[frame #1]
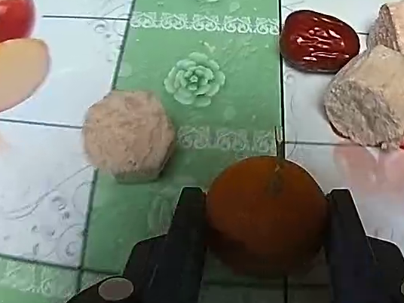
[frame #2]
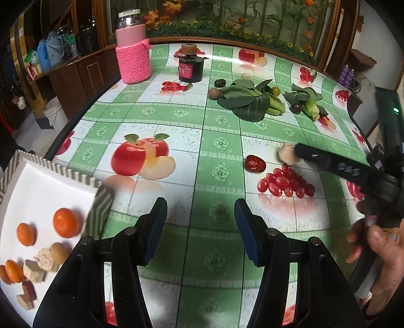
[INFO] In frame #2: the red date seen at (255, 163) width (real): 0.8 in
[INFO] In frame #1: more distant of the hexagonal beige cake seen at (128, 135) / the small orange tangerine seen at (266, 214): the hexagonal beige cake
